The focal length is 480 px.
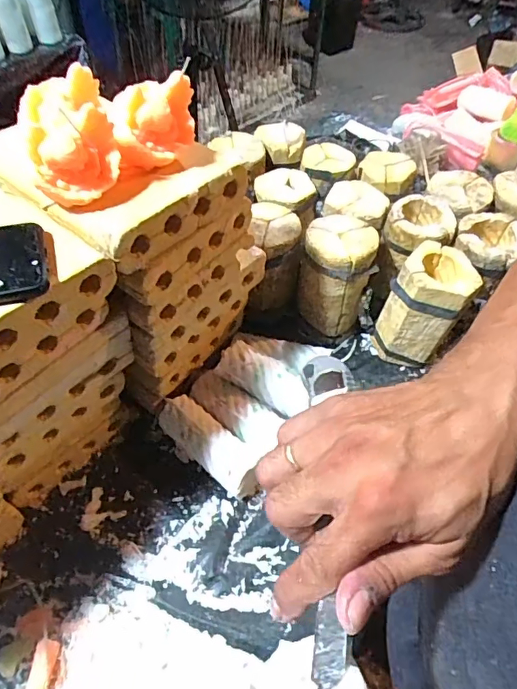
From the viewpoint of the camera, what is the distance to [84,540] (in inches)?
20.96

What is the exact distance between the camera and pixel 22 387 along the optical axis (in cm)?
40.0

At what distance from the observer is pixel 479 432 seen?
0.763ft

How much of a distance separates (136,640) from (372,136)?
968 mm

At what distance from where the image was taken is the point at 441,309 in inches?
22.60

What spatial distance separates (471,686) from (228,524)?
0.344 metres

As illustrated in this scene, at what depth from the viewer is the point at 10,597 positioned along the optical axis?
0.497 meters

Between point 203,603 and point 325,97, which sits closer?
point 203,603

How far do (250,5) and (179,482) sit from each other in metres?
2.415

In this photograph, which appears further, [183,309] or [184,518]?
[184,518]

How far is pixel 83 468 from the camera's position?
57.8 centimetres

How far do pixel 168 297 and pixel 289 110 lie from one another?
2.290m

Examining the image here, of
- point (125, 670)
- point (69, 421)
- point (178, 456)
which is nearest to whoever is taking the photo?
point (125, 670)

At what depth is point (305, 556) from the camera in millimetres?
229

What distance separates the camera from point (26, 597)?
49.8 centimetres

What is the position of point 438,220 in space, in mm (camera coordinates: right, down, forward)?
(245, -169, 653)

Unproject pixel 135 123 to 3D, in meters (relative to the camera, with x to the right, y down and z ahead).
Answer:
(-0.101, -0.182, 0.395)

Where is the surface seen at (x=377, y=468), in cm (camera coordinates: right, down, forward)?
(5.4, 5.7, 21.8)

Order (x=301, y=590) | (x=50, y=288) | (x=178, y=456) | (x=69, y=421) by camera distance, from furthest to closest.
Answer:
1. (x=178, y=456)
2. (x=69, y=421)
3. (x=50, y=288)
4. (x=301, y=590)

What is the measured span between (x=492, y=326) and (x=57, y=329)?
1.045 ft

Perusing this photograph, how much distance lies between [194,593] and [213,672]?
7.4 centimetres

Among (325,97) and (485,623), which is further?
(325,97)

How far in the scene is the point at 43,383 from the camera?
0.418 metres
